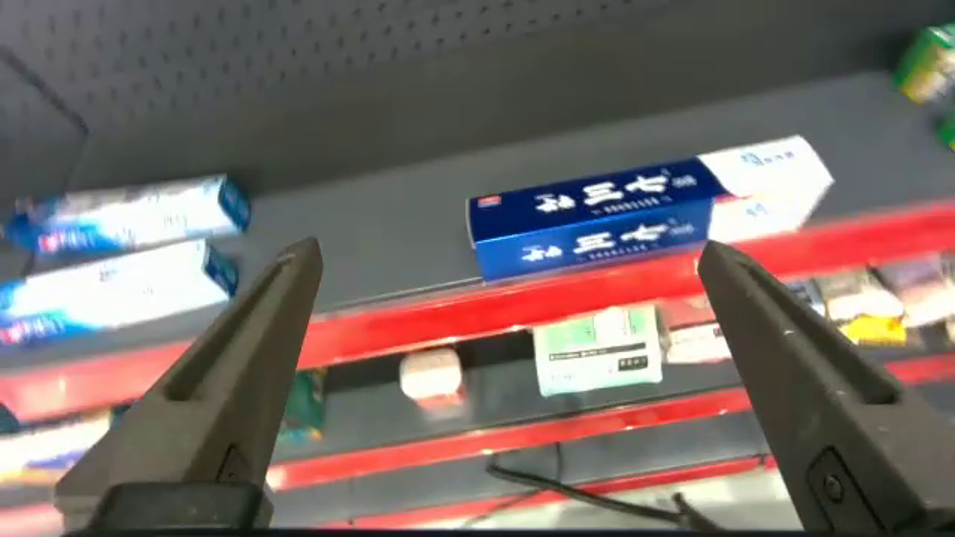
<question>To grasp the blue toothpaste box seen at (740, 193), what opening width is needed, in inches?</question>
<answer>2.2 in</answer>
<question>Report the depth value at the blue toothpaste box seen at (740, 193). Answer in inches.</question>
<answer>Close to 11.7 in.</answer>
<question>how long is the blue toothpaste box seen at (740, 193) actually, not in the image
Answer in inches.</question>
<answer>8.6 in, roughly.</answer>
